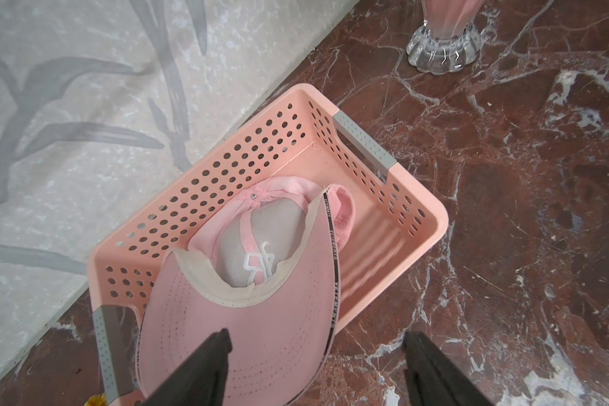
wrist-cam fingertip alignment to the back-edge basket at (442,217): Right by 9.5cm / up by 0.2cm.
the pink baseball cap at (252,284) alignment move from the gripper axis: Left by 6.1cm / down by 7.8cm.
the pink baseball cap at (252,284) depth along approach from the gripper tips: 11.4cm.
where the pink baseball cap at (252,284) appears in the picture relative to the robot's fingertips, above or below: Above.
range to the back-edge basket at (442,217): 17.8cm.
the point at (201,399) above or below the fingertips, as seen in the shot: Below.
